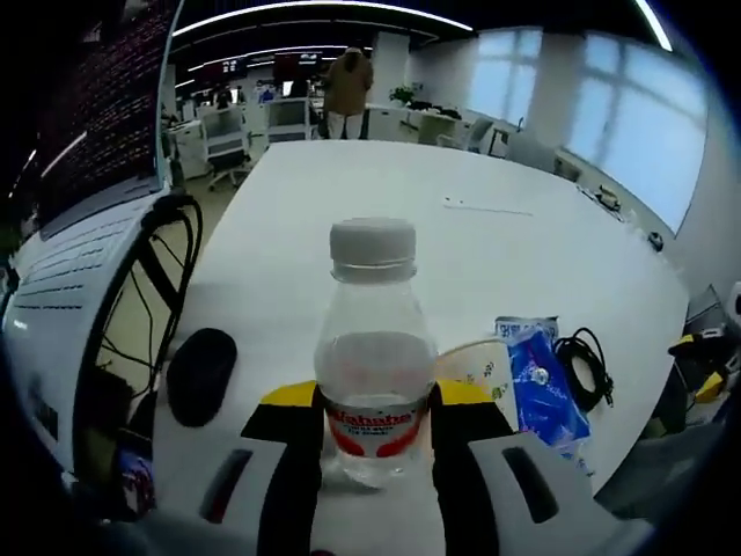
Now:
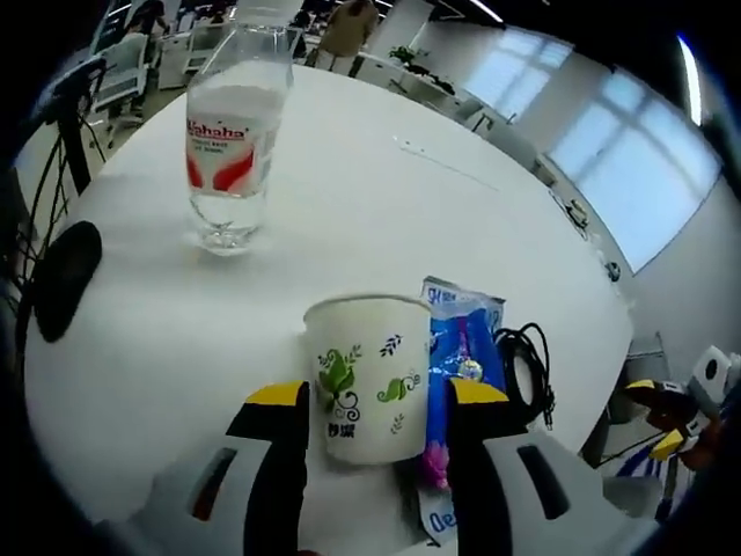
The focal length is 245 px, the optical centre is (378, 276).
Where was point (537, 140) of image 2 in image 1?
[551, 137]
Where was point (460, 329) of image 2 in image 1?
[527, 349]
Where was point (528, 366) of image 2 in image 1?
[586, 362]
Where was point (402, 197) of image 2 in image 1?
[461, 255]
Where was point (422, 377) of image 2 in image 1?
[509, 385]
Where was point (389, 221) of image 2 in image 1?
[458, 280]
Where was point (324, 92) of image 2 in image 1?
[359, 166]
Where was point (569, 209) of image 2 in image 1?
[599, 196]
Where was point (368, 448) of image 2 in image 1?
hidden
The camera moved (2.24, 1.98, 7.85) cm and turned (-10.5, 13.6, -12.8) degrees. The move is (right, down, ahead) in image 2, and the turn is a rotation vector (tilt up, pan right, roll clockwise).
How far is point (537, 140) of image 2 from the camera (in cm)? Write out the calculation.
Match in image 1: (551, 137)
Lens distortion: too large to triangulate
Depth by eye ≈ 213.3 cm
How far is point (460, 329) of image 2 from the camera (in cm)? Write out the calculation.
Match in image 1: (527, 349)
Lens distortion: too large to triangulate
Depth by eye ≈ 17.1 cm
